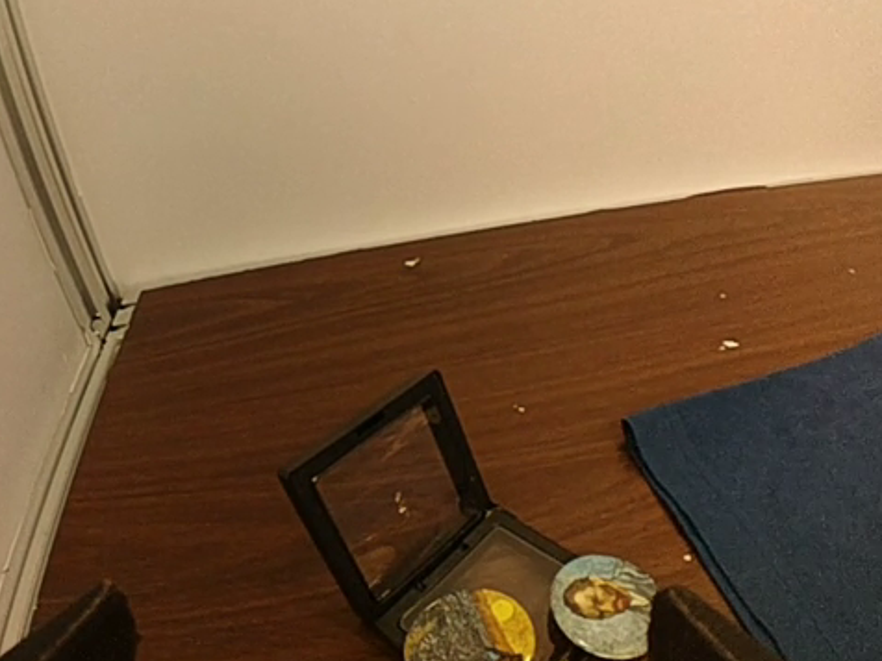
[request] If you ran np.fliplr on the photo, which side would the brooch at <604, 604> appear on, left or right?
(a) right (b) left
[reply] b
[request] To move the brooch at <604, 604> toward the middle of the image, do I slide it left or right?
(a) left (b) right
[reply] a
